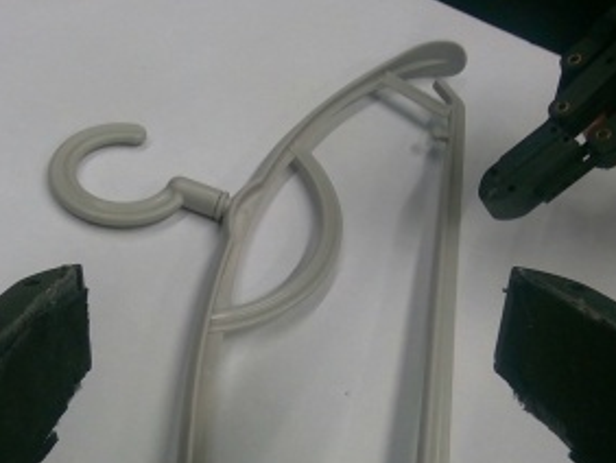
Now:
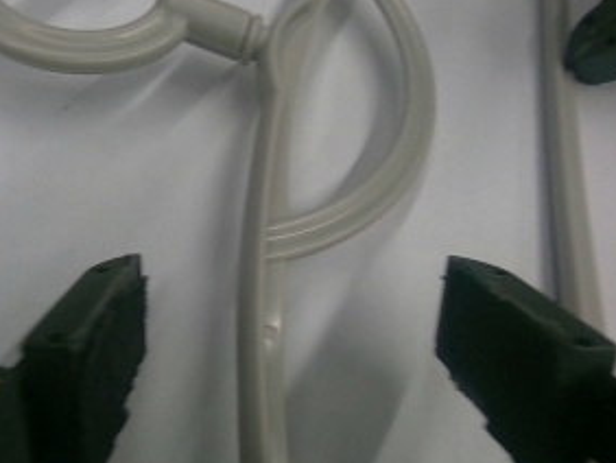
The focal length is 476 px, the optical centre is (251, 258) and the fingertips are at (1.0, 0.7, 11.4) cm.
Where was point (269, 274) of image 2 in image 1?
[209, 340]
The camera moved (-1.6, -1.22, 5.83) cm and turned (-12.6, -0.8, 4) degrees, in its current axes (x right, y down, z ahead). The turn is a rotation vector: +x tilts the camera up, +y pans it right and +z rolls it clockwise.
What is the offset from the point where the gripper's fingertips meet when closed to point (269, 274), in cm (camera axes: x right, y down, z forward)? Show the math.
Same point in image 1: (209, 340)
Lens distortion: small
Without the rotation = (209, 340) rotated by (12.6, 0.8, -4) degrees = (218, 237)
Shift in x = 218 - 269 = -51 px
Pixels from centre = 218 - 251 = -33 px
Depth = (focal length · move right - pixels from centre · move ahead) / shift = (476 · (-1.6) - (-33) · 5.83) / (-51) = (-761.6 - (-192.39)) / (-51) = -569.21 / (-51) = 11.2 cm
Right of the camera = (x - centre x) · depth / focal length = (269 - 251) · 11.2 / 476 = 0.4 cm
Down from the camera = (y - centre y) · depth / focal length = (274 - 258) · 11.2 / 476 = 0.4 cm
From the fingertips = (right, down, depth) - fingertips = (0.4, 0.4, 11.2) - (1.0, 0.7, 11.4) = (-0.6, -0.3, -0.2) cm
Between the fingers? yes
